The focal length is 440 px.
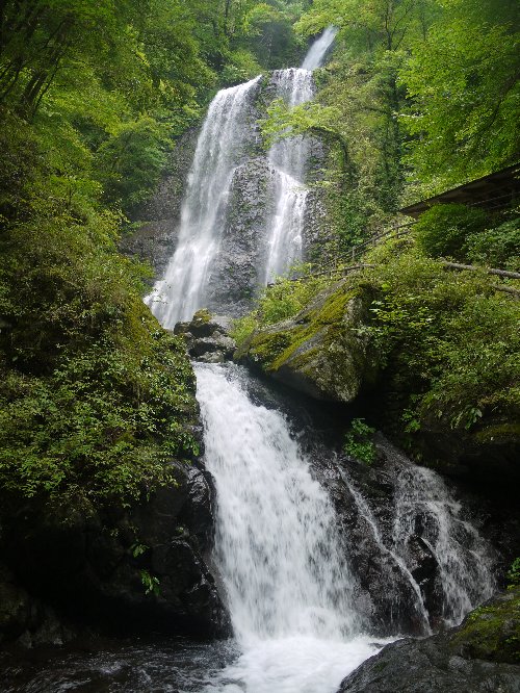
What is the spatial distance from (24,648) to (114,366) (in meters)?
3.22

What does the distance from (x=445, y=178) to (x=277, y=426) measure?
8793 millimetres

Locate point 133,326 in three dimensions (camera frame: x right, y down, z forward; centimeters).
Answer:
(-206, -33, 718)

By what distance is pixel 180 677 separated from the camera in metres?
4.55

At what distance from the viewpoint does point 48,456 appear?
485 cm

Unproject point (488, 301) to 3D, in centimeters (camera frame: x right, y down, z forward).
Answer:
(392, -78, 758)

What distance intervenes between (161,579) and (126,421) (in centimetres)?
190

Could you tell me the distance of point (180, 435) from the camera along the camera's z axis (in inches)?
247

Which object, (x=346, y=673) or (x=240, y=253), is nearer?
(x=346, y=673)

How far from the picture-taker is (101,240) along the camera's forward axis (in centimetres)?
948

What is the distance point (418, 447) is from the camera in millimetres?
8234

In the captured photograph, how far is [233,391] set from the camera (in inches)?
378

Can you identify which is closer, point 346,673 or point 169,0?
point 346,673

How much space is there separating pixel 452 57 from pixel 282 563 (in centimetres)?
1088

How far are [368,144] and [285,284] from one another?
36.6 feet

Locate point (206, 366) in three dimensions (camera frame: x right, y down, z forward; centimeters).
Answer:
(-131, 50, 1080)

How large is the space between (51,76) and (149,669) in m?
9.61

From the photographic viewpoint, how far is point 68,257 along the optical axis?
22.7 feet

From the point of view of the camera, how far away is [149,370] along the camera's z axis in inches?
263

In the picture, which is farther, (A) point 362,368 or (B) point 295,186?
(B) point 295,186

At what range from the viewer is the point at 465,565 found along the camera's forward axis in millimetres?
6672

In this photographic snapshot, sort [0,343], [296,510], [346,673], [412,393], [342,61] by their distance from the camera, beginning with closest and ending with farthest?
[346,673], [0,343], [296,510], [412,393], [342,61]

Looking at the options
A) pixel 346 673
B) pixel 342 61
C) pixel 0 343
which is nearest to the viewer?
pixel 346 673
